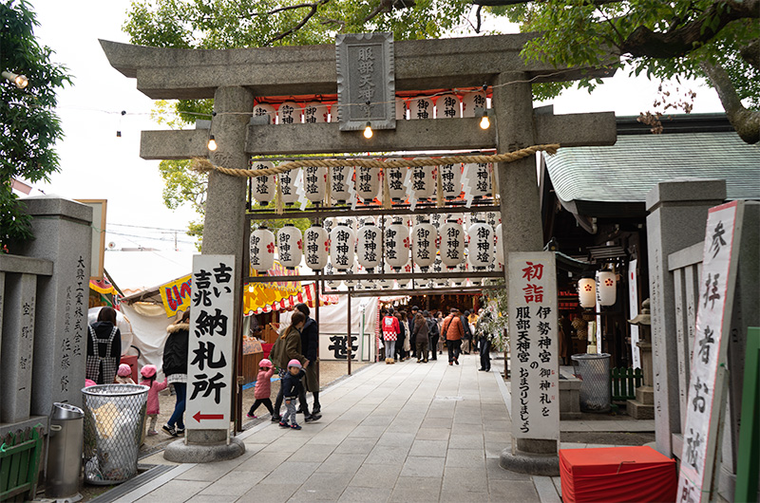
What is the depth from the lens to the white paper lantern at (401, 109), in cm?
849.2
